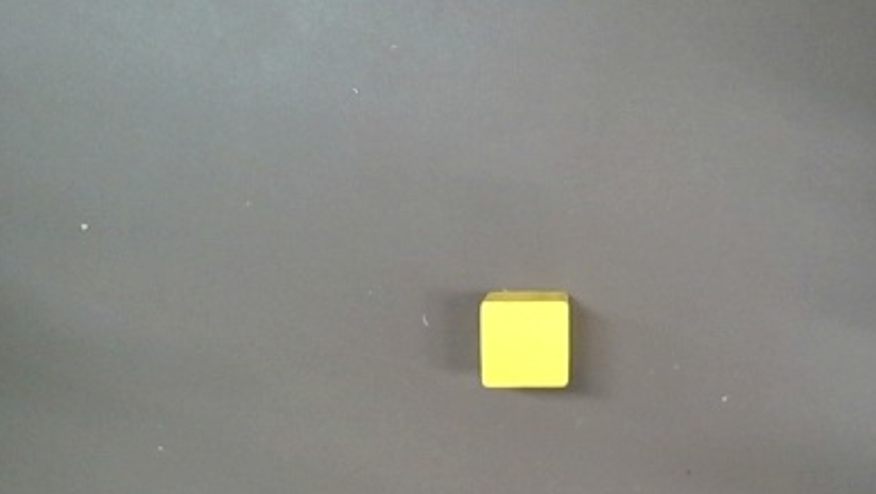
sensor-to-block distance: 49.6 centimeters
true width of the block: 5.4 centimeters
